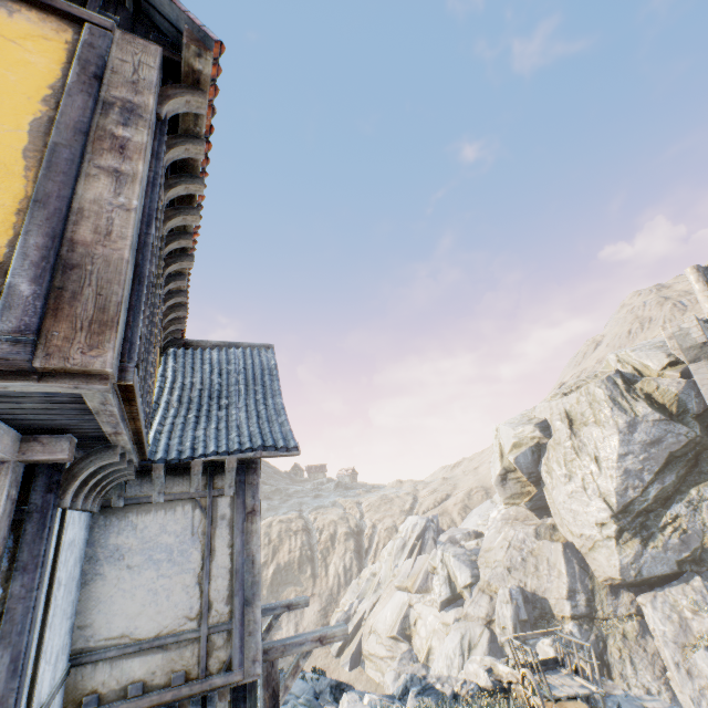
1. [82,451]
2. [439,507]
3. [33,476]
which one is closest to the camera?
[33,476]

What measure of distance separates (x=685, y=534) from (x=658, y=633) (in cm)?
612

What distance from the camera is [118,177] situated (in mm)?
2445

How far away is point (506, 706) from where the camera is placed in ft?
33.6

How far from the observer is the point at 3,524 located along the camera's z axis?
2.68 metres

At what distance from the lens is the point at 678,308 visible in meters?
68.9

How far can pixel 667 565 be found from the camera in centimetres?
2267

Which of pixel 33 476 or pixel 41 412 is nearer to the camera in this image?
pixel 41 412

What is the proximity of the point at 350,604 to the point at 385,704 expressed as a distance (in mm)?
33144

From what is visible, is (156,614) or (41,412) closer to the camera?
(41,412)

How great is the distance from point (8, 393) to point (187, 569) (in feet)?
14.0

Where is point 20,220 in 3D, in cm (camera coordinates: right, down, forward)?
(-194, -78, 206)

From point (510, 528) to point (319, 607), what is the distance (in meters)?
23.7

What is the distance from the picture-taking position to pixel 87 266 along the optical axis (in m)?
2.13

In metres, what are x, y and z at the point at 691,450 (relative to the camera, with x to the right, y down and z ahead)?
(22.88, 6.55, 23.97)

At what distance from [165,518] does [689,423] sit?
3196 cm

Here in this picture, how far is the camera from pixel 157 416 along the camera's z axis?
6.14 metres

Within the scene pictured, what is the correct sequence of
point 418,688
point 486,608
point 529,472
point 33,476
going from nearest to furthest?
point 33,476 → point 418,688 → point 486,608 → point 529,472

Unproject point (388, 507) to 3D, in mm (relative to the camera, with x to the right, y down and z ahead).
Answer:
(6180, 27173, 62781)

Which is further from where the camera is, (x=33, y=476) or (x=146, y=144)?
(x=33, y=476)

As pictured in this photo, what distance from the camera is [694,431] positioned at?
2372 cm

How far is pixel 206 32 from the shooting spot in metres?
3.04

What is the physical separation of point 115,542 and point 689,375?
1381 inches
